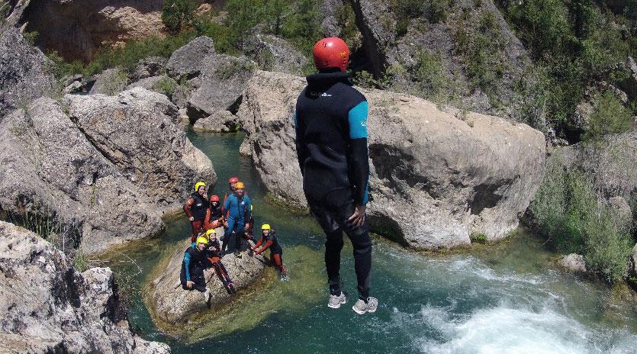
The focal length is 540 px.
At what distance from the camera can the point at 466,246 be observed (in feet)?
41.6

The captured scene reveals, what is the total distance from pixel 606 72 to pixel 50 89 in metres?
19.7

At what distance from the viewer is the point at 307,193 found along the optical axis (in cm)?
410

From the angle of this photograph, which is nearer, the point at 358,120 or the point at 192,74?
the point at 358,120

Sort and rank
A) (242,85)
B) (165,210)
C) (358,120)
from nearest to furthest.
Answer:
(358,120) < (165,210) < (242,85)

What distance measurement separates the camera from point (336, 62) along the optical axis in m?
3.93

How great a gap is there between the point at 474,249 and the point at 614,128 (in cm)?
711

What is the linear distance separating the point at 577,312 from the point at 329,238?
819cm

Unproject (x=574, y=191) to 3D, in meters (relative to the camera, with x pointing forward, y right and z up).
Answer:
(13.30, 6.34, -0.37)

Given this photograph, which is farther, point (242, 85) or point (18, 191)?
point (242, 85)

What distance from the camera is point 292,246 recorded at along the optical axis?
40.7ft

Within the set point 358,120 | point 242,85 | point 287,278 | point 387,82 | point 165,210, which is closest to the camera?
point 358,120

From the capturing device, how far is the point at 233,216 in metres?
10.8

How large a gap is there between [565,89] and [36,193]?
1795 centimetres

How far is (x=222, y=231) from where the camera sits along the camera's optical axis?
11560mm

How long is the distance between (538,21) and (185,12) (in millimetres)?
24111

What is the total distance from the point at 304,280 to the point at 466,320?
10.6 feet

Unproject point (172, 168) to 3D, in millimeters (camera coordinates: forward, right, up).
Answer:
(13918, -3774, 208)

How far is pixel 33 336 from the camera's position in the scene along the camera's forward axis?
3204 millimetres

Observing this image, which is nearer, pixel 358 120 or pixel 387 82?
pixel 358 120

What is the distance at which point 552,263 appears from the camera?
12289 mm

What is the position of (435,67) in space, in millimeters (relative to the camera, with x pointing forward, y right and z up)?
(18684, 4062, 3810)

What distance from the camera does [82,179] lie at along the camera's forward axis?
1235 cm
